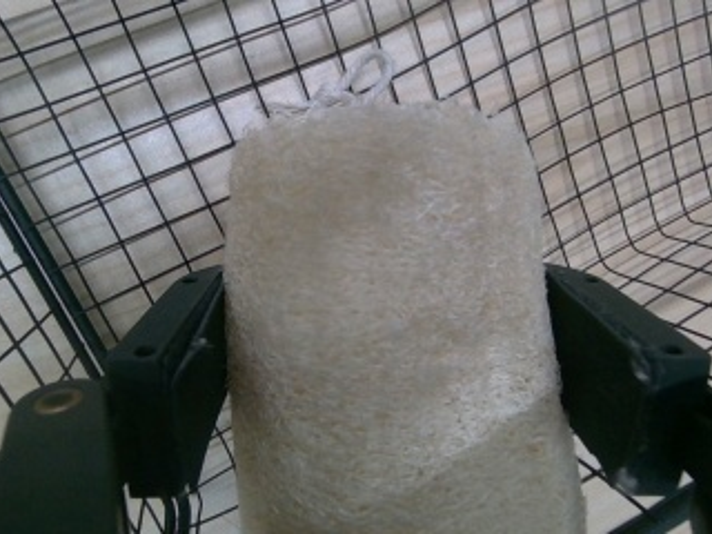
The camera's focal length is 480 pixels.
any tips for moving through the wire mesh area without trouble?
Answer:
go slowly, don't snag the wires
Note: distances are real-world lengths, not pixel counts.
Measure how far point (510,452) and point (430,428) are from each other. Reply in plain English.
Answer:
Looks like 0.014 m.
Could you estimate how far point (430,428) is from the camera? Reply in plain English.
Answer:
0.075 m, roughly.
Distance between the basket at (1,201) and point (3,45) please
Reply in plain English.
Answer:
0.038 m or so.
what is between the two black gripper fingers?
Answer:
a pale beige loofah-like sponge
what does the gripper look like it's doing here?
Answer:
picking or placing a sponge
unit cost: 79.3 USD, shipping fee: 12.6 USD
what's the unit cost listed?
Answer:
The unit cost is 79.3 USD.
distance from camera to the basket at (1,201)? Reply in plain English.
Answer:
Depth: 0.118 m.
